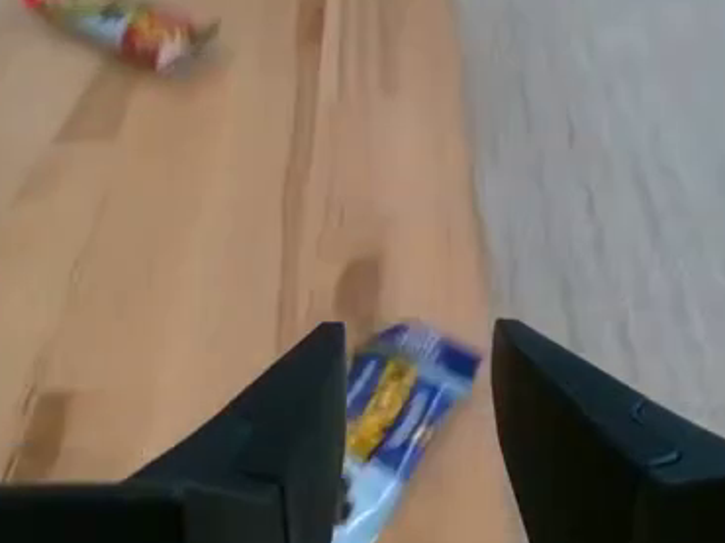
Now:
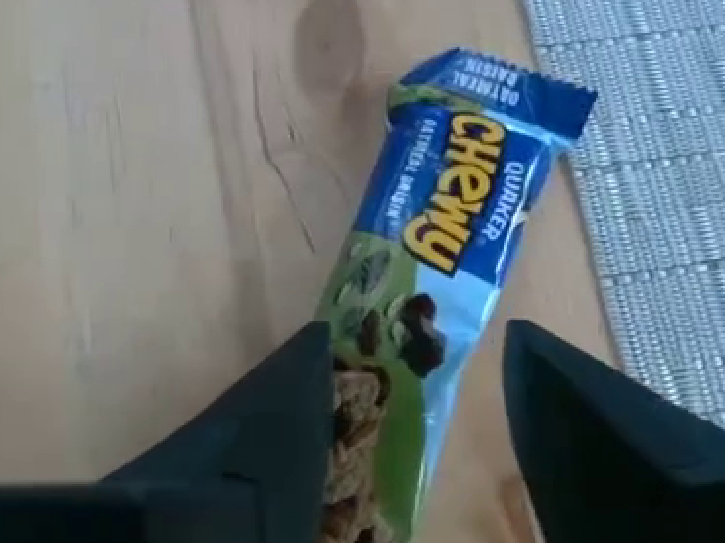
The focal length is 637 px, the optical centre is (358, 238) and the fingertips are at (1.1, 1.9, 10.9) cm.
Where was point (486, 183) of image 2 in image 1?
[398, 407]
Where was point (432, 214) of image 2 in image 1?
[363, 418]
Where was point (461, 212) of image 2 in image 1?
[380, 421]
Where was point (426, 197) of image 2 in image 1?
[362, 407]
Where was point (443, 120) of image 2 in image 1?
[380, 366]
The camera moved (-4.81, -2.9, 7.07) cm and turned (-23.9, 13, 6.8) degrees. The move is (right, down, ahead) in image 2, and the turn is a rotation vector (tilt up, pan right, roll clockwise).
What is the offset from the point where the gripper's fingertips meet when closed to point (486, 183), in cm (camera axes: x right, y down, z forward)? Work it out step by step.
Match in image 1: (398, 407)
Lens distortion: small
With the camera's turn undone = (398, 407) rotated by (23.9, -13, -6.8) degrees = (255, 139)
Parallax in x = 255 - 486 = -231 px
Pixels from centre = 255 - 358 = -103 px
Depth = (focal length × move right - pixels from centre × move ahead) / parallax = (637 × (-4.81) - (-103) × 7.07) / (-231) = (-3063.97 - (-728.21)) / (-231) = -2335.76 / (-231) = 10.1 cm
Right of the camera = (x - centre x) × depth / focal length = (486 - 358) × 10.1 / 637 = 2.0 cm
Down from the camera = (y - centre y) × depth / focal length = (183 - 238) × 10.1 / 637 = -0.9 cm
Offset = (right, down, depth) - fingertips = (2.0, -0.9, 10.1) - (1.1, 1.9, 10.9) = (0.9, -2.8, -0.8) cm
Is that point where the fingertips would close? no
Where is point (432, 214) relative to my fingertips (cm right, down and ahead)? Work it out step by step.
Match in image 1: (363, 418)
Lens distortion: small
With the camera's turn undone = (363, 418) rotated by (23.9, -13, -6.8) degrees = (222, 154)
Parallax in x = 222 - 432 = -210 px
Pixels from centre = 222 - 358 = -136 px
Depth = (focal length × move right - pixels from centre × move ahead) / parallax = (637 × (-4.81) - (-136) × 7.07) / (-210) = (-3063.97 - (-961.52)) / (-210) = -2102.45 / (-210) = 10.0 cm
Right of the camera = (x - centre x) × depth / focal length = (432 - 358) × 10.0 / 637 = 1.2 cm
Down from the camera = (y - centre y) × depth / focal length = (214 - 238) × 10.0 / 637 = -0.4 cm
Offset = (right, down, depth) - fingertips = (1.2, -0.4, 10.0) - (1.1, 1.9, 10.9) = (0.1, -2.3, -0.9) cm
Is that point where the fingertips would close? no
